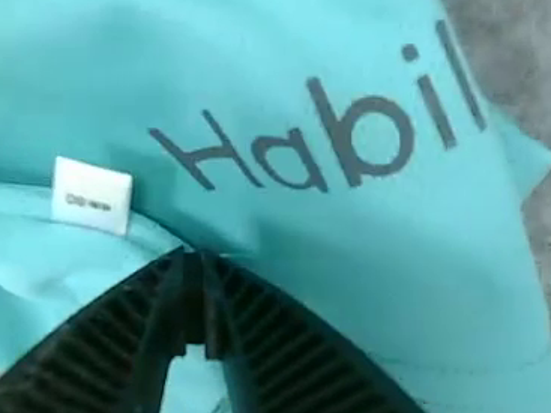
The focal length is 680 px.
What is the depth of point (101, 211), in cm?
14.0
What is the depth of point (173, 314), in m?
0.12
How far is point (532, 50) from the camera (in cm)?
13.8
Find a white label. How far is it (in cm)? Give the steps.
Location: (92, 195)
Endpoints: (53, 187), (129, 205)
Apparent span = √((129 - 53)² + (205 - 187)²) = 78 px
Physical span ≈ 1.6 cm
Distance = focal length × physical span / apparent span = 680 × 1.6 / 78 = 13.9 cm
